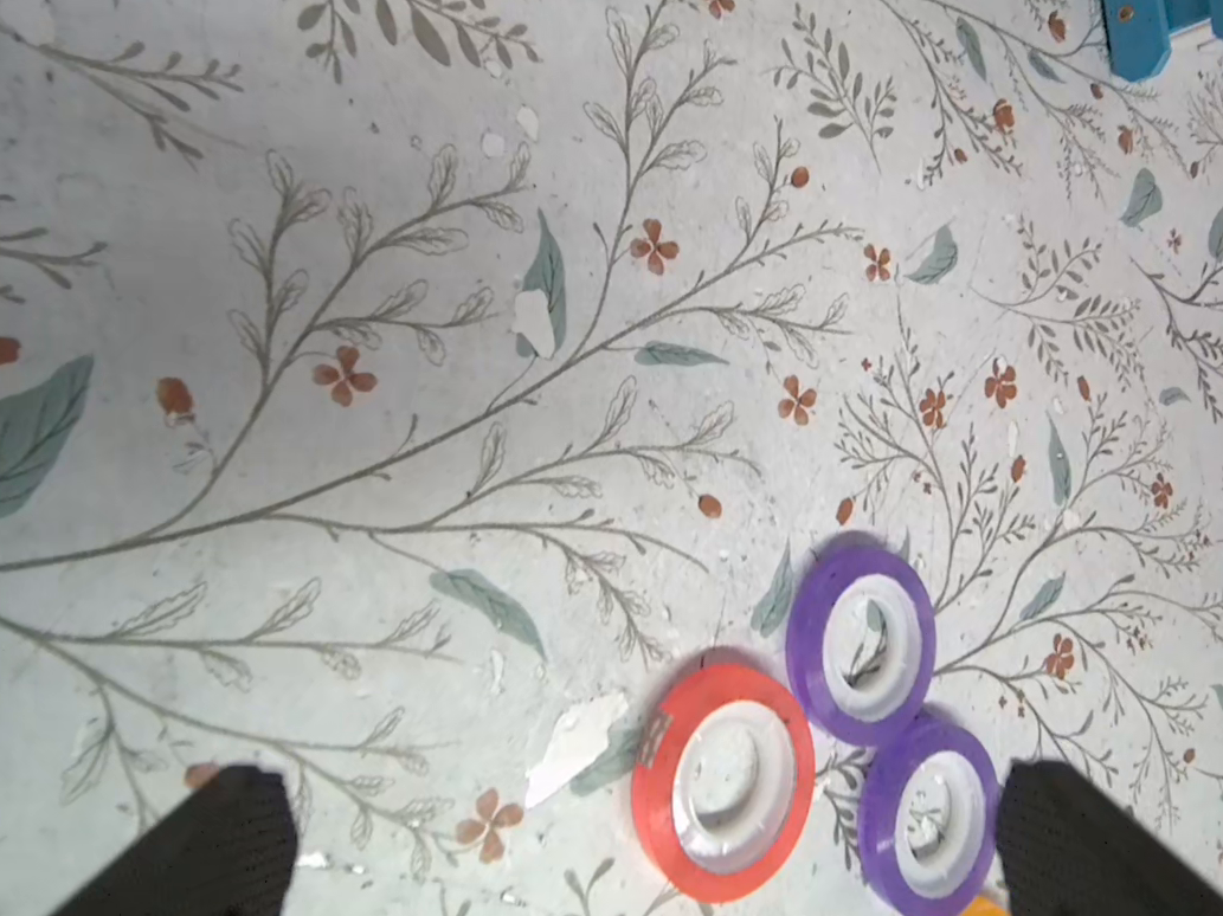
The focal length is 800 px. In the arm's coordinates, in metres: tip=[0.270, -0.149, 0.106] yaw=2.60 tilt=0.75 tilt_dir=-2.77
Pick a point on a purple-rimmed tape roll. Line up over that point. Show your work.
Purple-rimmed tape roll: at (858, 636)
Spot straight below the gripper: (448, 631)
Offset right in the picture ≈ 0.124 m
Offset up in the picture ≈ -0.015 m
Picture right, in the arm's axes = (cos(yaw), sin(yaw)) = (cos(2.60), sin(2.60)) = (-0.857, 0.516)
Picture up, in the arm's axes = (-sin(yaw), cos(yaw)) = (-0.516, -0.857)
Move = offset right * picture right + offset up * picture up = 0.124 * (-0.857, 0.516) + (-0.015) * (-0.516, -0.857) = (-0.099, 0.077) m
Target = tip + move = (0.270, -0.149) + (-0.099, 0.077) = (0.171, -0.072) m
Distance to move = sqrt((-0.099)^2 + 0.077^2) = 0.125 m
Lined up already (within 0.02 m)? 0.125 >= 0.02, so no
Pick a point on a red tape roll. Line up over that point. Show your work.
Red tape roll: at (733, 724)
Spot straight below the gripper: (448, 631)
Offset right in the picture ≈ 0.076 m
Offset up in the picture ≈ -0.031 m
Picture right, in the arm's axes = (cos(yaw), sin(yaw)) = (cos(2.60), sin(2.60)) = (-0.857, 0.516)
Picture up, in the arm's axes = (-sin(yaw), cos(yaw)) = (-0.516, -0.857)
Move = offset right * picture right + offset up * picture up = 0.076 * (-0.857, 0.516) + (-0.031) * (-0.516, -0.857) = (-0.049, 0.066) m
Target = tip + move = (0.270, -0.149) + (-0.049, 0.066) = (0.221, -0.083) m
Distance to move = sqrt((-0.049)^2 + 0.066^2) = 0.082 m
Lined up already (within 0.02 m)? 0.082 >= 0.02, so no
